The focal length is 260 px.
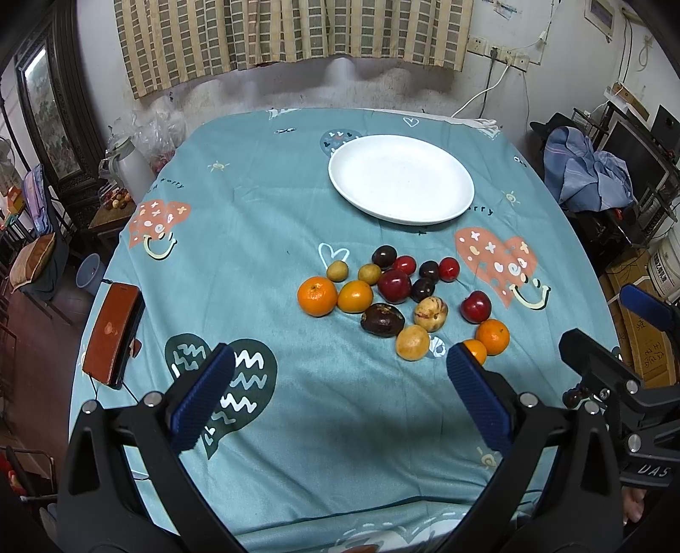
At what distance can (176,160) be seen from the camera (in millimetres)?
492

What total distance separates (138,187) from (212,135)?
0.504m

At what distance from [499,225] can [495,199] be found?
6.9 cm

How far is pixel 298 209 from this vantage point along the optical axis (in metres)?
0.399

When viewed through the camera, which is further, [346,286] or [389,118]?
[389,118]

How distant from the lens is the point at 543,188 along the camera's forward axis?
0.457m

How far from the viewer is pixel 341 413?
240 mm

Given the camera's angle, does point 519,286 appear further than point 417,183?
No

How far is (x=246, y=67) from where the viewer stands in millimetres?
700

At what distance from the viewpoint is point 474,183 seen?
17.20 inches

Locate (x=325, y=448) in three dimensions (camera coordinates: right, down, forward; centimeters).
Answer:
(-1.4, 17.9, 21.8)

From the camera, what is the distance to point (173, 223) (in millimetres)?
378

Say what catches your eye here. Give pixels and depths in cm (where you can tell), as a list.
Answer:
- white plate (401,185): 43.2 cm
- yellow fruit (412,343): 25.9 cm
- table (255,238): 36.7 cm
- brown phone case (111,334)
- fruits (399,294): 29.6 cm

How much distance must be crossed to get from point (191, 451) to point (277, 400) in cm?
12.5

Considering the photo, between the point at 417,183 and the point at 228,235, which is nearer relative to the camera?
the point at 228,235

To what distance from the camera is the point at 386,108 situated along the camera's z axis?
3.344ft

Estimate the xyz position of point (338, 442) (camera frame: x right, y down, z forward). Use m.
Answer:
(-0.002, 0.173, 0.222)

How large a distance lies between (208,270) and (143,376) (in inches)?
7.01
